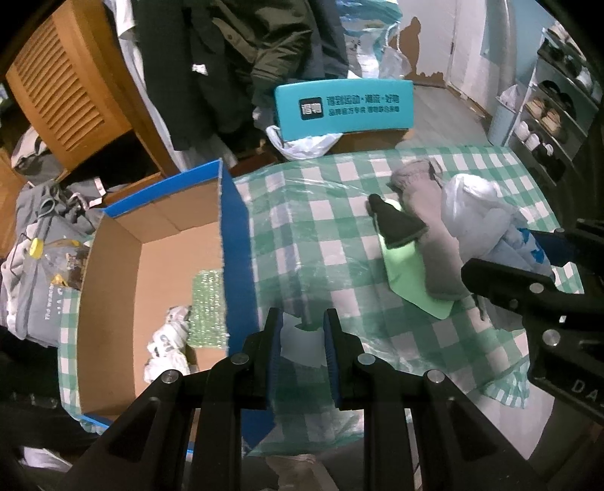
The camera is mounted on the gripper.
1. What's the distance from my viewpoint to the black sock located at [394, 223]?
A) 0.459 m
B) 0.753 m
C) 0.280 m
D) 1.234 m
C)
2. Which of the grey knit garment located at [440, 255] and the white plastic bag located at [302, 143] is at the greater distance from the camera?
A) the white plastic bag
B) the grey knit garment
A)
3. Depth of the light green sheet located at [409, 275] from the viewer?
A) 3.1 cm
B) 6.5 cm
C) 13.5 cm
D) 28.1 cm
D)
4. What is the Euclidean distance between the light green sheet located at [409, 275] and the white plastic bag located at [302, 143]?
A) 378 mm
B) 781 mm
A)
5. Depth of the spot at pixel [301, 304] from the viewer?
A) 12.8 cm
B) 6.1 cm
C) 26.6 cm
C)
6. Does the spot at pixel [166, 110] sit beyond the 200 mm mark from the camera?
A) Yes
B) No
A)
